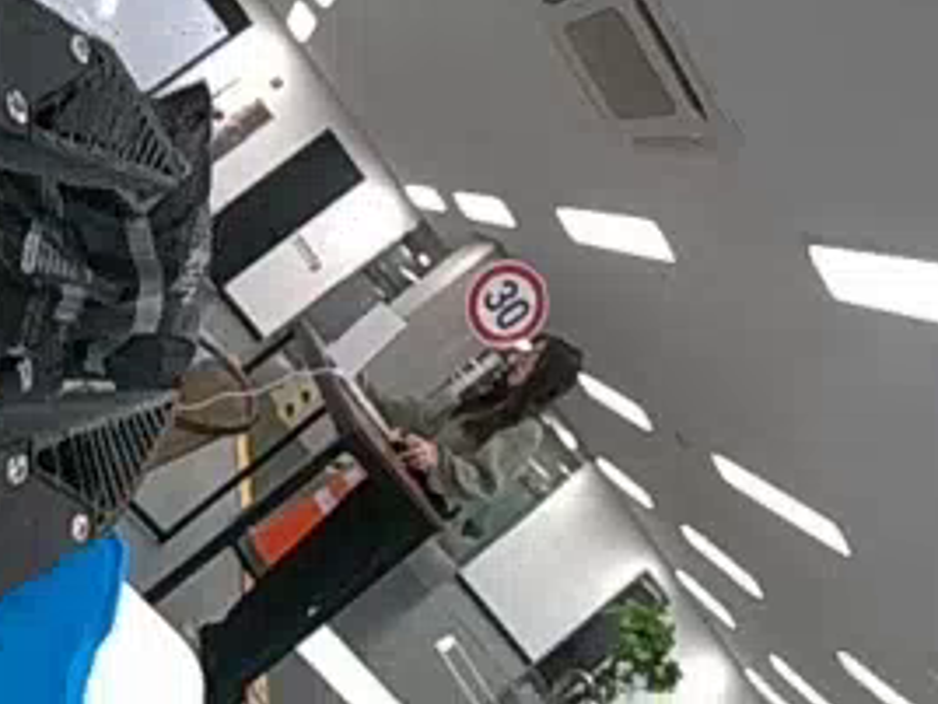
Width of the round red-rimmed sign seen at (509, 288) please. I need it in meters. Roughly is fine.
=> 0.41 meters
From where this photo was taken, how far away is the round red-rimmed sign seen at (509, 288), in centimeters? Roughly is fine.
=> 405 centimeters
